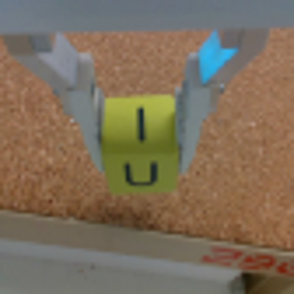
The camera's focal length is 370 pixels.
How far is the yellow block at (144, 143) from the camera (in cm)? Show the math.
True size ≈ 3.6 cm
Edge pixels: (103, 143), (176, 143)
Apparent size = 176 − 103 = 73 px
Distance from the camera = focal length × true size ÷ apparent size = 370 × 3.6 ÷ 73 = 18.2 cm
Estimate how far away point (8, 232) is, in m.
0.24
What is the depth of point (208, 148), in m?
0.29
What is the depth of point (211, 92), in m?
0.15
